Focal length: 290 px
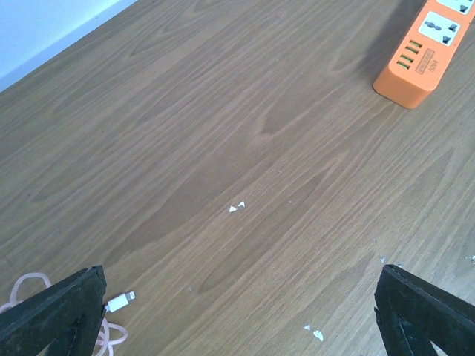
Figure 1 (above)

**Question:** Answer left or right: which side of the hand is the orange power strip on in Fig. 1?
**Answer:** right

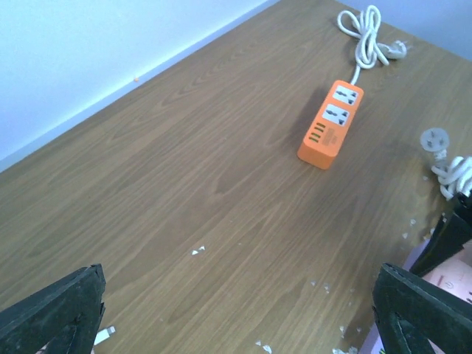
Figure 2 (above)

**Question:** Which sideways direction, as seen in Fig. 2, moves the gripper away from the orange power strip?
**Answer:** left

